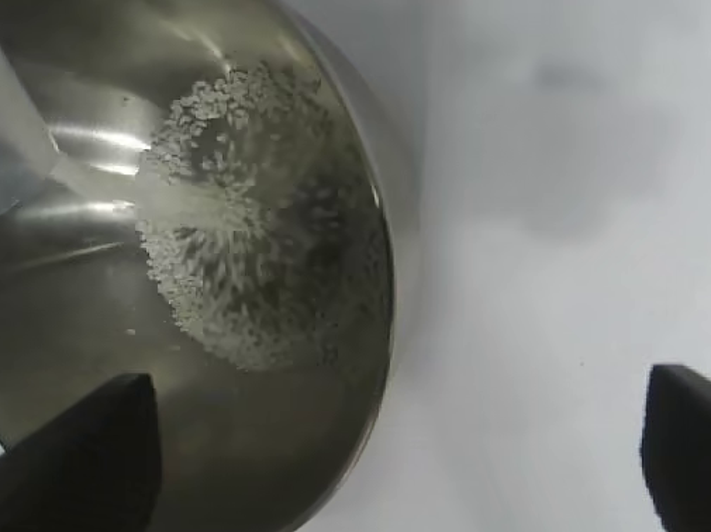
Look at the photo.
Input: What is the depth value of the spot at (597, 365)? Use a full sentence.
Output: The image puts the spot at (597, 365) at a depth of 24.9 cm.
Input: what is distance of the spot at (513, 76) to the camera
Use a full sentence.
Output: The estimated depth of the spot at (513, 76) from the camera is 24.8 cm.
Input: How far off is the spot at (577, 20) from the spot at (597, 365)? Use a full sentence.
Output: The actual distance between the spot at (597, 365) and the spot at (577, 20) is close to 11.8 cm.
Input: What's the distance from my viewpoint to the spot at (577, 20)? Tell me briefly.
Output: The spot at (577, 20) is at a depth of 23.7 cm.
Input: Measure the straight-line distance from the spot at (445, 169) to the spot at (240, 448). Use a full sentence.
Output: From the spot at (445, 169) to the spot at (240, 448) it is 12.7 cm.
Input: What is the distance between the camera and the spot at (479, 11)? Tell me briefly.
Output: The depth at the spot at (479, 11) is 25.0 cm.
